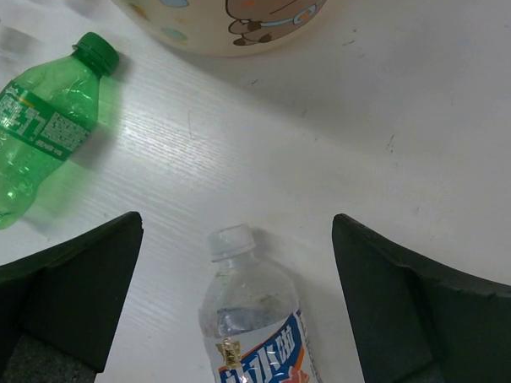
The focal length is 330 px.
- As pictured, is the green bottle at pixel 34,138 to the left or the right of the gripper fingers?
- Left.
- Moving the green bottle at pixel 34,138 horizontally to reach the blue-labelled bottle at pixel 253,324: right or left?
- Right.
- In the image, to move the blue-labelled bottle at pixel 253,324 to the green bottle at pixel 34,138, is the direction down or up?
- Up.
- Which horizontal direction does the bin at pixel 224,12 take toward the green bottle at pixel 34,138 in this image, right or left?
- Left.
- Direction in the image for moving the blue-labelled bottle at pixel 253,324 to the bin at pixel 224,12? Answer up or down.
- Up.
